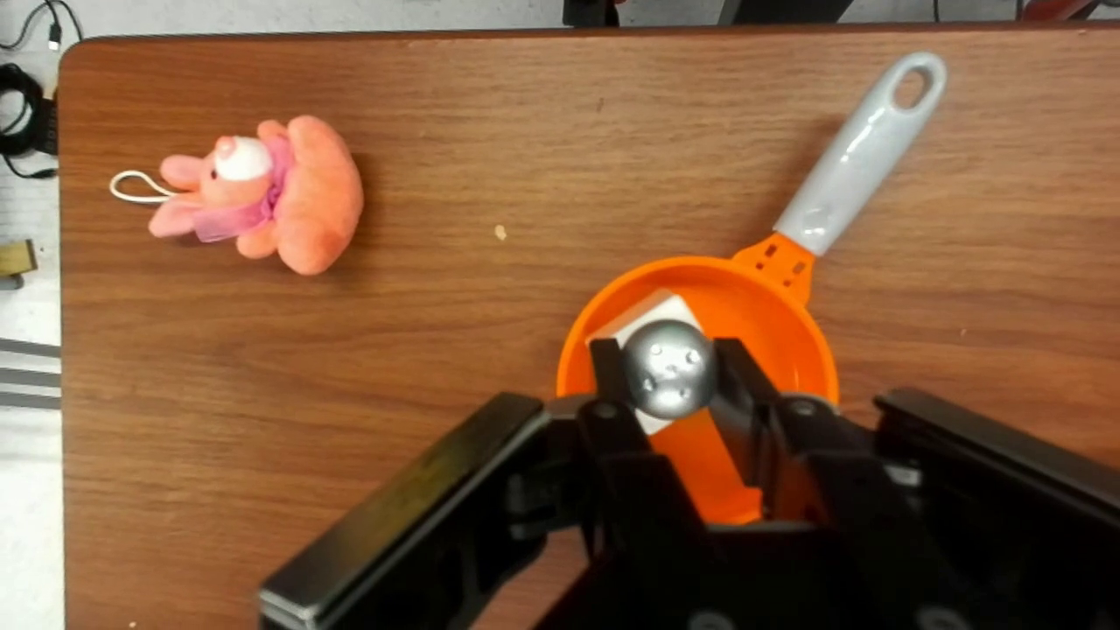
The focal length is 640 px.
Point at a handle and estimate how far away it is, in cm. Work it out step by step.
Pixel: (880, 129)
Opposite edges: (840, 131), (892, 169)
Size in pixels = sqrt((892 - 840)**2 + (169 - 131)**2) = 64 px
Real size ~ 1.9 cm
Depth = focal length * real size / size in pixels = 640 * 1.9 / 64 = 19.0 cm
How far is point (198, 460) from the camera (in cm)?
26.4
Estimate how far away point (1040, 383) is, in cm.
22.2
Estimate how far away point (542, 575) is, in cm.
24.8
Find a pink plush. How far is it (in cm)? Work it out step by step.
Pixel: (274, 189)
Opposite edges: (244, 254), (278, 122)
Size in pixels = sqrt((278 - 244)**2 + (254 - 122)**2) = 136 px
Real size ~ 4.9 cm
Depth = focal length * real size / size in pixels = 640 * 4.9 / 136 = 23.1 cm
